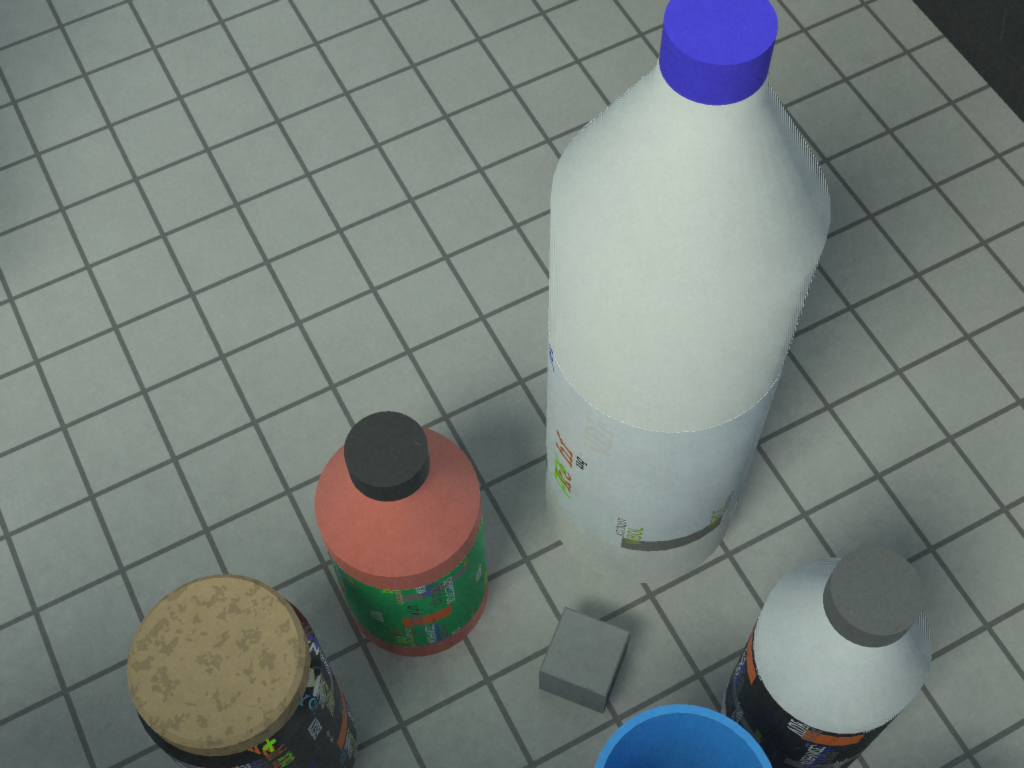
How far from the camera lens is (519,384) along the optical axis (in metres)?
0.653

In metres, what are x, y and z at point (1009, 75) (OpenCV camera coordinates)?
(0.269, -0.167, 0.719)

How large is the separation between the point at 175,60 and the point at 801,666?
0.502m

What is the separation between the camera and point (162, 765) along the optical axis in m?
0.568

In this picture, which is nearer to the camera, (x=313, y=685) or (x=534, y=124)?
(x=313, y=685)

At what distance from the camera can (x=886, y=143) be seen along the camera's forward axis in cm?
72.0

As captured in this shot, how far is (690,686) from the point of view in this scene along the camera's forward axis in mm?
581

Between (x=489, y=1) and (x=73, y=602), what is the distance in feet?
1.337

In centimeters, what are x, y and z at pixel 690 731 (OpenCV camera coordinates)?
(6.5, 12.6, 48.5)

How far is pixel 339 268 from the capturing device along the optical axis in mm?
687

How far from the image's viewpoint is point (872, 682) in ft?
1.474

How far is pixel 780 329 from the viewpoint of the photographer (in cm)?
42.8

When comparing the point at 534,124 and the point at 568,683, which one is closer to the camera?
the point at 568,683

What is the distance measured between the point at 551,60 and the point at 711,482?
327 millimetres

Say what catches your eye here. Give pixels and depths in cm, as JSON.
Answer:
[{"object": "cube", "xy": [583, 660], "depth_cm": 55.7}]

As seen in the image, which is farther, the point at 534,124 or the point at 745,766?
the point at 534,124

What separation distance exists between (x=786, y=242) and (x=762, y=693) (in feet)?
0.598

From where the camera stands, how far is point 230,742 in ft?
1.440
